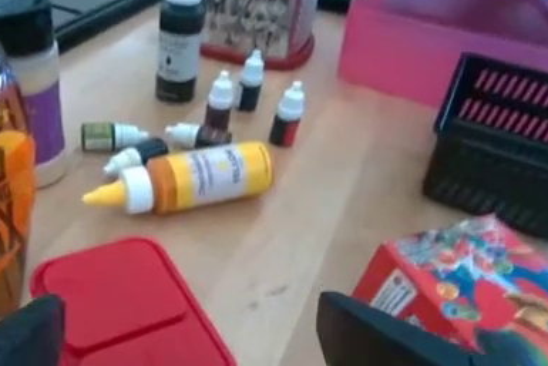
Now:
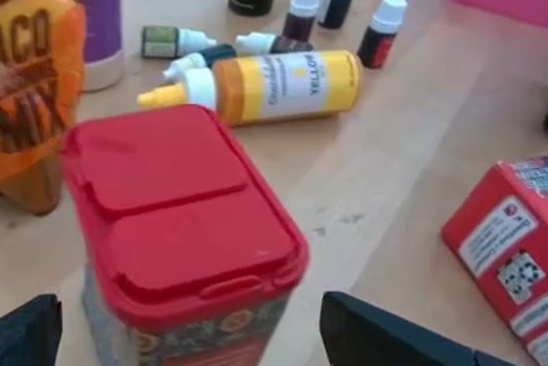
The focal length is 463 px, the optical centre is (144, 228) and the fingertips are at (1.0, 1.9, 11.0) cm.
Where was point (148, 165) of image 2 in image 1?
[107, 301]
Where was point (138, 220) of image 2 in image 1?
[100, 355]
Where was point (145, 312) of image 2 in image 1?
out of view
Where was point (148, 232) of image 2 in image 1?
out of view
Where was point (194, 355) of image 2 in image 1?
out of view
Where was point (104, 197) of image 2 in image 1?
[75, 335]
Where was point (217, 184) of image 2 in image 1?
[162, 315]
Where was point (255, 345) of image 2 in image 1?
out of view
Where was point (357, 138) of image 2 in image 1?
[276, 215]
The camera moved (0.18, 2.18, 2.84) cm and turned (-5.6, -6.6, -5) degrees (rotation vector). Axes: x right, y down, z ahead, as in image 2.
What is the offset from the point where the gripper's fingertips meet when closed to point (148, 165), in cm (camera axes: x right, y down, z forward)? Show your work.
Same point in image 1: (107, 301)
Lens distortion: small
With the camera's turn undone = (107, 301) rotated by (5.6, 6.6, 5) degrees = (156, 254)
Shift in y = 254 - 165 = 89 px
Pixels from centre = 254 - 228 = 26 px
Depth = (focal length * move down - pixels from centre * move ahead) / shift = (463 * 2.18 - 26 * 2.84) / 89 = (1009.34 - 73.84) / 89 = 935.5 / 89 = 10.5 cm
Right of the camera = (x - centre x) * depth / focal length = (148 - 144) * 10.5 / 463 = 0.1 cm
Down from the camera = (y - centre y) * depth / focal length = (165 - 228) * 10.5 / 463 = -1.4 cm
Offset = (right, down, depth) - fingertips = (0.1, -1.4, 10.5) - (1.0, 1.9, 11.0) = (-0.9, -3.3, -0.5) cm
Between the fingers? no
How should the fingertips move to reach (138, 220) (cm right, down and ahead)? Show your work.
Same point in image 1: (100, 355)
Lens distortion: small
With the camera's turn undone = (100, 355) rotated by (5.6, 6.6, 5) degrees = (145, 305)
Shift in y = 305 - 220 = 85 px
Pixels from centre = 305 - 228 = 77 px
Depth = (focal length * move down - pixels from centre * move ahead) / shift = (463 * 2.18 - 77 * 2.84) / 85 = (1009.34 - 218.68) / 85 = 790.66 / 85 = 9.3 cm
Right of the camera = (x - centre x) * depth / focal length = (138 - 144) * 9.3 / 463 = -0.1 cm
Down from the camera = (y - centre y) * depth / focal length = (220 - 228) * 9.3 / 463 = -0.2 cm
Offset = (right, down, depth) - fingertips = (-0.1, -0.2, 9.3) - (1.0, 1.9, 11.0) = (-1.1, -2.1, -1.7) cm
Between the fingers? no
